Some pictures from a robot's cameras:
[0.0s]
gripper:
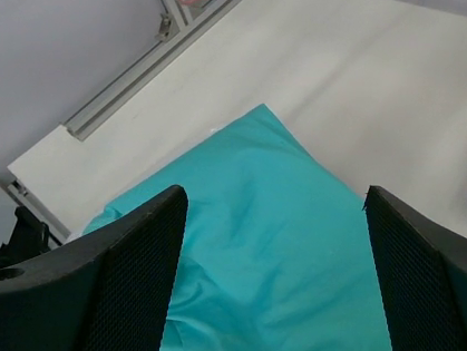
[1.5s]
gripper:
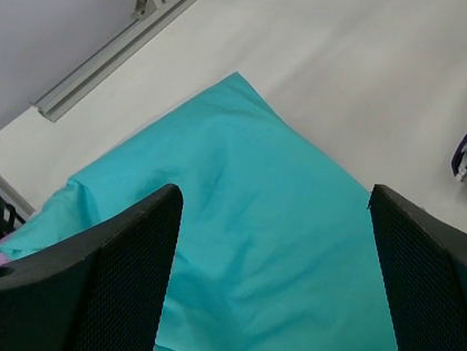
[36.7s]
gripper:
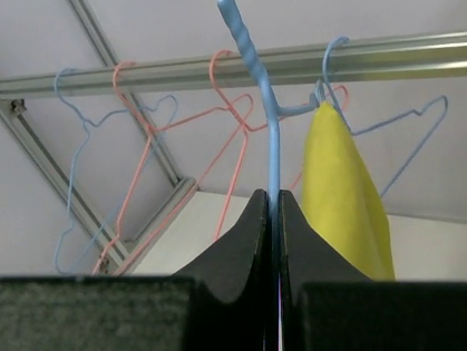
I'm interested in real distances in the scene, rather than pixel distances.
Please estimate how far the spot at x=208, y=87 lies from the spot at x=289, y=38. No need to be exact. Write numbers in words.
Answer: Thirty-two centimetres.
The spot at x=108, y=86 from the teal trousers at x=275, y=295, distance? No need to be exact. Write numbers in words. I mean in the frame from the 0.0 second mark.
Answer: Fifty-nine centimetres.
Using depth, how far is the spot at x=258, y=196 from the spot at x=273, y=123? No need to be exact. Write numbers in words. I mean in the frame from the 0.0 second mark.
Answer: Nine centimetres.
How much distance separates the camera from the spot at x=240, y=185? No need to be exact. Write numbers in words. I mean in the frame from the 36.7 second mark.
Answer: One hundred fourteen centimetres.
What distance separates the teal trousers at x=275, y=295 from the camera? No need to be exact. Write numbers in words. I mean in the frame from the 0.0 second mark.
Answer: Thirty-nine centimetres.
